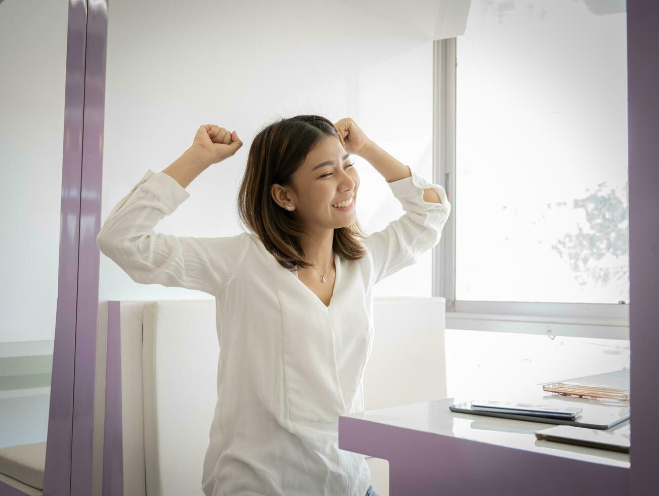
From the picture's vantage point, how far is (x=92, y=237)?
172 centimetres

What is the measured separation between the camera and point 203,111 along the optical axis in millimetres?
2020

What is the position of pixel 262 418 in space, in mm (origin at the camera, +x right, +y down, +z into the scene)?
(-138, 352, 1220)

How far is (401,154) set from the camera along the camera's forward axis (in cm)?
294

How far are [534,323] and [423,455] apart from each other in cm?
211

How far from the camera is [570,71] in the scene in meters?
2.63

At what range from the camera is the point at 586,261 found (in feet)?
8.46

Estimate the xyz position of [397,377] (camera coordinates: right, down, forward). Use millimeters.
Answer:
(266, 508, 2307)

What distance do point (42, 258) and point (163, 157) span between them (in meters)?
0.48

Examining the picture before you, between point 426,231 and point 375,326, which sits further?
point 375,326

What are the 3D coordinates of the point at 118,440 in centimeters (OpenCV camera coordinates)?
(-59, 54, 165)

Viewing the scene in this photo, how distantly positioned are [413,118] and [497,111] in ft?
1.36

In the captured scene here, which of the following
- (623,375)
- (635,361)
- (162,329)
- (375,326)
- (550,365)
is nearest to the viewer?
(635,361)

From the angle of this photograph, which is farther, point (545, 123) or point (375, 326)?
point (545, 123)

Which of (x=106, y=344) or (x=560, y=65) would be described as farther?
(x=560, y=65)

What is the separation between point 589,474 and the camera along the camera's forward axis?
0.61 m

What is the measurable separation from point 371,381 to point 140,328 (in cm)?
89

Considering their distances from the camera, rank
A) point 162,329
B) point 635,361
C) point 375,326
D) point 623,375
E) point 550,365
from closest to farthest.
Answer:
point 635,361 < point 623,375 < point 162,329 < point 375,326 < point 550,365

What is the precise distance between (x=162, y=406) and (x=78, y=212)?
612 millimetres

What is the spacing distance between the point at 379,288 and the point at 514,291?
0.69 metres

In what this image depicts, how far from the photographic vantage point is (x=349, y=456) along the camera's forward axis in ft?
4.14

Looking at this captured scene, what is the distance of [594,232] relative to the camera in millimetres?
2541

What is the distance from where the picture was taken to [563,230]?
8.63 ft
